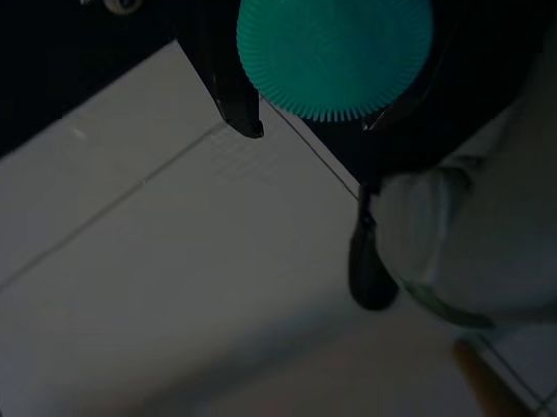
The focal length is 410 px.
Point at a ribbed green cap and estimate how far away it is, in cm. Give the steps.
Position in the image: (333, 20)
Endpoints: (237, 21), (433, 21)
Apparent size = 433 - 237 = 196 px
Real size ≈ 3.1 cm
Distance from the camera = focal length · real size / apparent size = 410 · 3.1 / 196 = 6.5 cm
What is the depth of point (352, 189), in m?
0.644
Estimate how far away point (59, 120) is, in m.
0.738
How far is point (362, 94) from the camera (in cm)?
7.1
